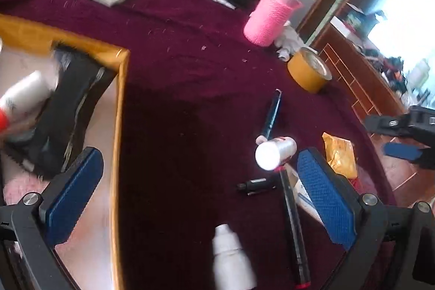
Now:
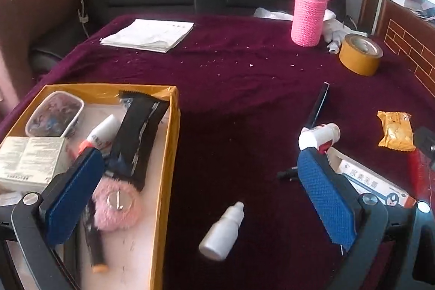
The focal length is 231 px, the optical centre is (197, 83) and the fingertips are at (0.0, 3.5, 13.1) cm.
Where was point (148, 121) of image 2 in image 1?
[87, 94]
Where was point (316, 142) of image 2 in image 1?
[279, 155]
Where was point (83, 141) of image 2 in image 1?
out of view
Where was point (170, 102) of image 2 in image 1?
[119, 73]
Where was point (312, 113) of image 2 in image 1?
[266, 121]
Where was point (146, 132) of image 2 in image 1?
[83, 110]
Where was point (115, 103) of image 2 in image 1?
[43, 54]
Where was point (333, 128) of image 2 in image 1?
[292, 143]
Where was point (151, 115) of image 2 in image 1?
[93, 86]
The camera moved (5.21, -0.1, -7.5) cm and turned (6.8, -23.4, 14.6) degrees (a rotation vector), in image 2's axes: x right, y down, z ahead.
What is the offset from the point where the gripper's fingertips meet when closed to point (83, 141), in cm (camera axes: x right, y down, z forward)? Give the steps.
Match in image 1: out of view, so can't triangulate
Depth: about 25.6 cm
Right of the camera: about -14.2 cm
Down from the camera: about 7.1 cm
Offset = (right, down, depth) - fingertips = (-14.2, 7.1, 25.6) - (0.0, 3.5, 13.1) = (-14.2, 3.6, 12.5) cm
Would the fingertips close on that exact spot? no
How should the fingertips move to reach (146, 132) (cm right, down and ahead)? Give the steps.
Match in image 1: (83, 110)
Lens distortion: too large to triangulate
Depth: about 26.2 cm
Right of the camera: about -6.0 cm
Down from the camera: about 5.7 cm
Offset = (right, down, depth) - fingertips = (-6.0, 5.7, 26.2) - (0.0, 3.5, 13.1) = (-6.0, 2.2, 13.1) cm
Would the fingertips close on that exact spot? no
